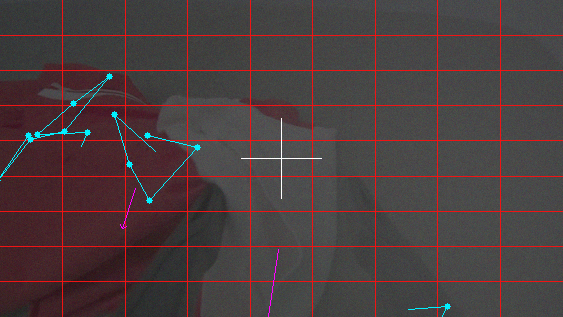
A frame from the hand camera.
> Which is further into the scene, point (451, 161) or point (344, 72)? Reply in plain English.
point (344, 72)
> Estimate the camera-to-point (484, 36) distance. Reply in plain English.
The camera is 325 mm from point (484, 36).
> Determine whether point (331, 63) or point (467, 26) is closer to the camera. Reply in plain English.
The closer one is point (331, 63).
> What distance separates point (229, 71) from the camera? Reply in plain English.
The camera is 270 mm from point (229, 71).
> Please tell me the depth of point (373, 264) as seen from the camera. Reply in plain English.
The camera is 80 mm from point (373, 264).
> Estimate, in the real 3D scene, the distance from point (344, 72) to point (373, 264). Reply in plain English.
Roughly 222 mm in a straight line.
